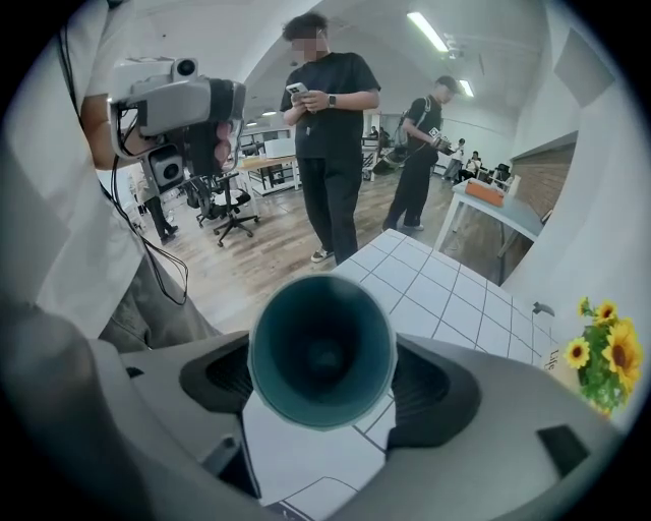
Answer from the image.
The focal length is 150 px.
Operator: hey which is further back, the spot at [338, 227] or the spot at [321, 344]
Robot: The spot at [338, 227].
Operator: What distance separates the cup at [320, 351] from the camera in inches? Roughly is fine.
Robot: 4 inches.
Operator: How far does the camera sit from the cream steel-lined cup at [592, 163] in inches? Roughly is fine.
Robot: I can't spot any cream steel-lined cup.
